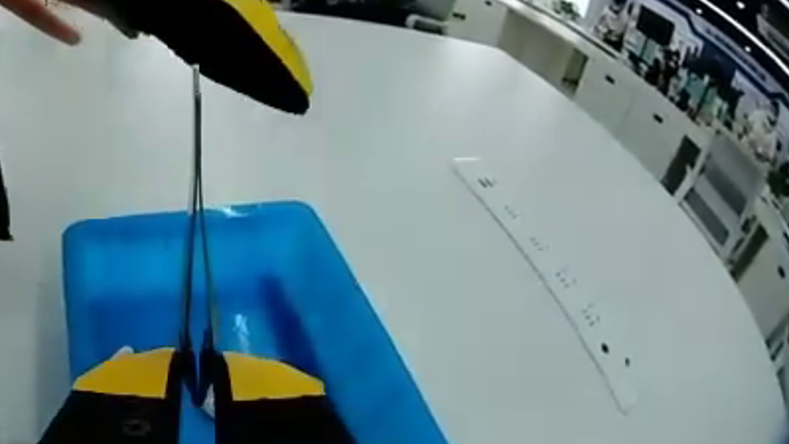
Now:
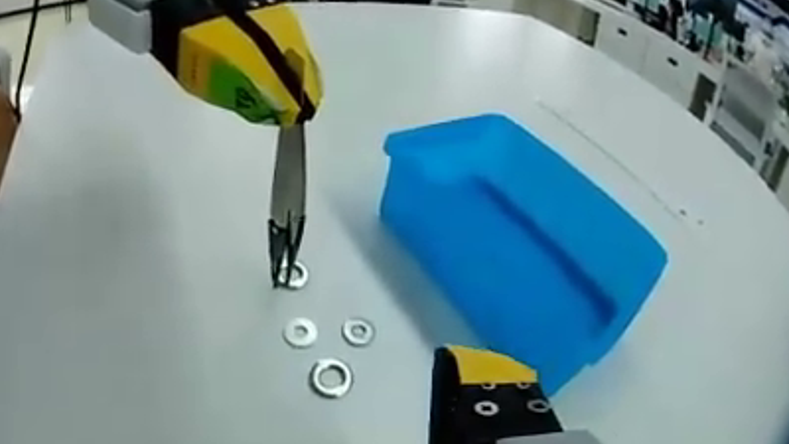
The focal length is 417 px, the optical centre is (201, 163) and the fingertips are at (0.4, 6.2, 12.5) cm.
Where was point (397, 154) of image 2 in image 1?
[69, 251]
